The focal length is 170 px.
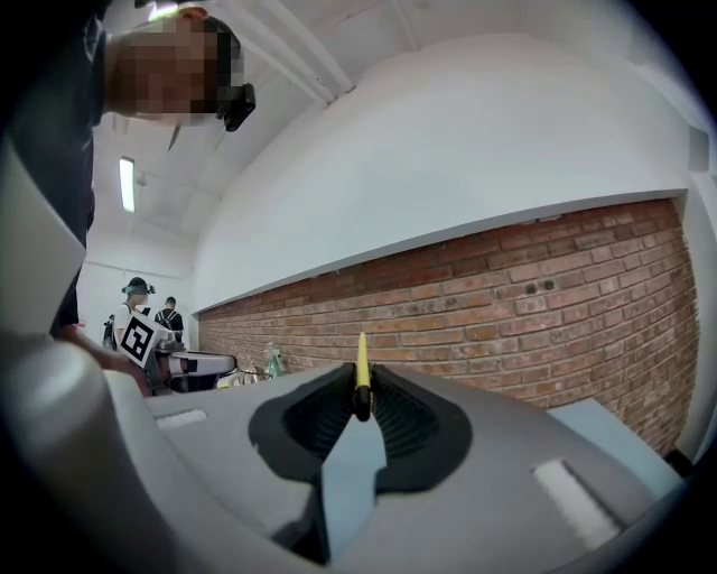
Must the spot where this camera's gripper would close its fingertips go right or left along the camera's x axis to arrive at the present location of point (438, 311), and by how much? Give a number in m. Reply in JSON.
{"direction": "right", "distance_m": 0.275}

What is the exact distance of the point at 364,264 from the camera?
2.441 ft

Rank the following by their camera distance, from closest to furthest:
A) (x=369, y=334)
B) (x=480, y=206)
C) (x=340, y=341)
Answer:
(x=480, y=206) < (x=369, y=334) < (x=340, y=341)

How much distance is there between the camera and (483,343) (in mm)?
477

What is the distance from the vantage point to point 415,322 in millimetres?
605

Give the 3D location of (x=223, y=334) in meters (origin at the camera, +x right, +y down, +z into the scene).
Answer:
(-1.557, 0.579, 1.551)

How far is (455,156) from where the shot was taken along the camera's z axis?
18.01 inches

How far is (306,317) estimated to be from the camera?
885mm

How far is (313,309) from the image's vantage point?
867 mm

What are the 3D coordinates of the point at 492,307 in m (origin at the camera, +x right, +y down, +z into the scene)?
(0.427, 0.082, 0.480)

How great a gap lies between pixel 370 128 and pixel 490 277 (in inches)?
33.68

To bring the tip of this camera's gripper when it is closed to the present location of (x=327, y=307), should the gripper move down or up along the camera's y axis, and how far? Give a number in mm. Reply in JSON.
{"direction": "down", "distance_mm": 69}

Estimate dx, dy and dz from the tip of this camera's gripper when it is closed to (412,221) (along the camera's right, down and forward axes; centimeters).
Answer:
(16.7, -24.9, 40.8)

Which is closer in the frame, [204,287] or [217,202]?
[204,287]

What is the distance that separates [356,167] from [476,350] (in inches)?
33.72

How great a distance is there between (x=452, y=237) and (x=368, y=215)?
305 mm

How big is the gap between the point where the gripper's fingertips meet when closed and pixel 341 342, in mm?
690

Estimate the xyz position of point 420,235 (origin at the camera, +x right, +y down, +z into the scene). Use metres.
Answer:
(0.179, -0.145, 0.503)

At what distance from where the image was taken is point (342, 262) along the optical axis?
683 mm

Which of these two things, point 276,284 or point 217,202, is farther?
point 217,202

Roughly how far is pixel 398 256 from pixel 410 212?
0.635ft

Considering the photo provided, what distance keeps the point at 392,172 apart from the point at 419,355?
691 mm

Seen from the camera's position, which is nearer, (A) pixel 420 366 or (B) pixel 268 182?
(A) pixel 420 366

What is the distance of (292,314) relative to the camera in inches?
37.28

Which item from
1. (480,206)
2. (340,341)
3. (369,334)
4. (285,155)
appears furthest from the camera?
(285,155)

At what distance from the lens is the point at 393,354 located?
0.626m

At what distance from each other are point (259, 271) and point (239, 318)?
2.402 feet
